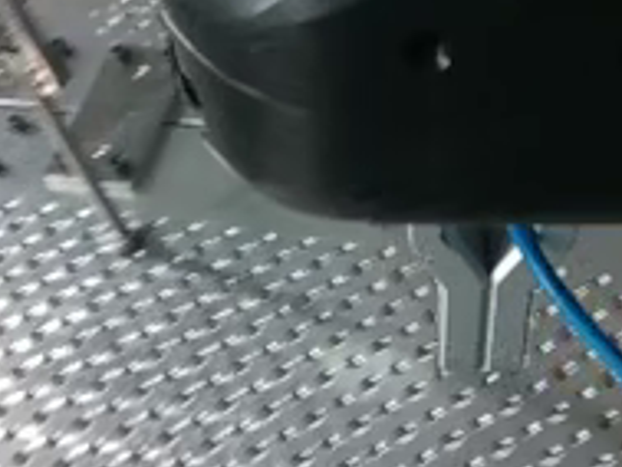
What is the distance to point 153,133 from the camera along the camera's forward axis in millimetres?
544

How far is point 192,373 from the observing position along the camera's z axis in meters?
0.45

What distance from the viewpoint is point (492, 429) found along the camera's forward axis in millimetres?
401

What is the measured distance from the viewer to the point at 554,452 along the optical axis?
1.264 ft

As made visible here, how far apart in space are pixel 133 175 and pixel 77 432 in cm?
14.5

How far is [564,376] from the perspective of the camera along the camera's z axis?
16.32 inches

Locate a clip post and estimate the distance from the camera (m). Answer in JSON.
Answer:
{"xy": [44, 80], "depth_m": 0.414}

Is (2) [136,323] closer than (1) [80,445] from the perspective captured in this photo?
No

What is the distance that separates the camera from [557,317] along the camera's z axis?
431 millimetres

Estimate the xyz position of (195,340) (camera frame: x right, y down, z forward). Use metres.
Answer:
(-0.052, 0.049, 0.460)

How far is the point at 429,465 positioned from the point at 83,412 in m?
0.16

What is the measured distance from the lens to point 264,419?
0.43 m

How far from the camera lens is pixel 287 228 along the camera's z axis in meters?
0.49

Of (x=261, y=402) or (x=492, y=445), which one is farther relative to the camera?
(x=261, y=402)

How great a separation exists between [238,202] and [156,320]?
7.6cm

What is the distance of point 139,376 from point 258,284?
0.07m

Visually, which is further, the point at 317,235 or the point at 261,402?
the point at 317,235

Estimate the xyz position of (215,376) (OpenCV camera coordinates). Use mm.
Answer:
(-42, 64, 446)
